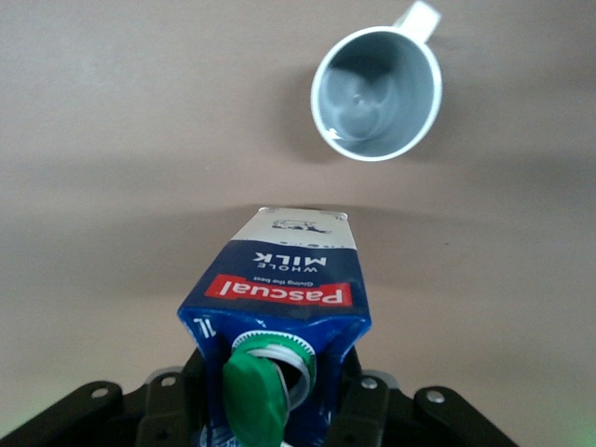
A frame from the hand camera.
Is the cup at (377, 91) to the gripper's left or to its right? Hmm, right.
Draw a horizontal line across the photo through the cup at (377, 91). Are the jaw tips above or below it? The jaw tips appear below the cup at (377, 91) in the photo.
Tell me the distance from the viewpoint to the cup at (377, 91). The camera is 12.5 in from the cup at (377, 91).
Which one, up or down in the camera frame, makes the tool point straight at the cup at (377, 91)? Up, as the camera sees it.
